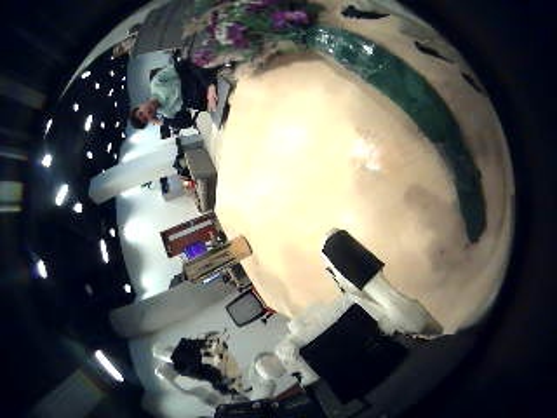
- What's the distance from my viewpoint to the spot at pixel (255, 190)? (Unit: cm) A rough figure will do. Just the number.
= 36
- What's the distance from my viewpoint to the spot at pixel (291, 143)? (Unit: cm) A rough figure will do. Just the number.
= 22
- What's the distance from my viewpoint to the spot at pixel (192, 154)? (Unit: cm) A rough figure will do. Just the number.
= 269
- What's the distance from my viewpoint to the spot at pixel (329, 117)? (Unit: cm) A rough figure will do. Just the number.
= 15
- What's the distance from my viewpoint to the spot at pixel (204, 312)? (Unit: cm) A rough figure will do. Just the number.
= 176
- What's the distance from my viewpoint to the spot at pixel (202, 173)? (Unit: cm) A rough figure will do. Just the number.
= 261
